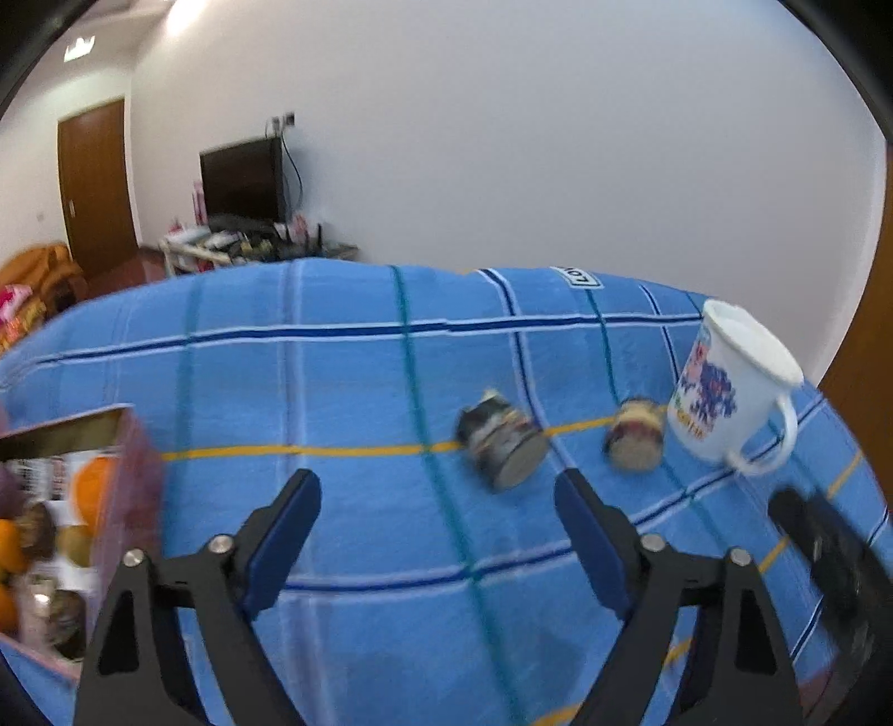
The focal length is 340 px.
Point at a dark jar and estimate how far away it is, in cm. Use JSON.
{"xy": [502, 440], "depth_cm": 16.4}
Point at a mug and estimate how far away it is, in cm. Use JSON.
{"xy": [725, 391], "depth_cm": 16.4}
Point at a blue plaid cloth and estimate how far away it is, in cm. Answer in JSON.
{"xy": [362, 391], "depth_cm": 20.8}
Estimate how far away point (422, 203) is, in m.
1.145
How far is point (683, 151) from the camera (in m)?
0.630
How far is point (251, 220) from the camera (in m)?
1.403
